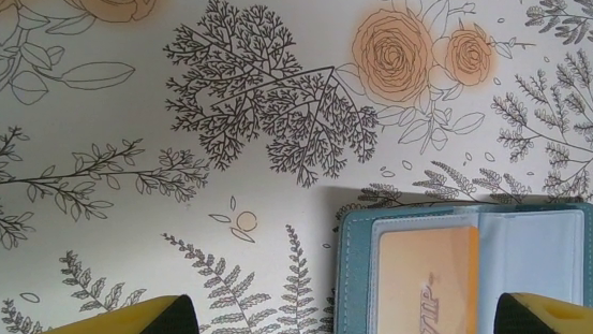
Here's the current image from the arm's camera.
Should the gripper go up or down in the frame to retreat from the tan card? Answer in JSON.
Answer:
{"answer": "up"}
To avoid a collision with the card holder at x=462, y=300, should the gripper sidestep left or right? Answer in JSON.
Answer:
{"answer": "left"}
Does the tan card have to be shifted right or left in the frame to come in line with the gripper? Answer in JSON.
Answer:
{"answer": "left"}
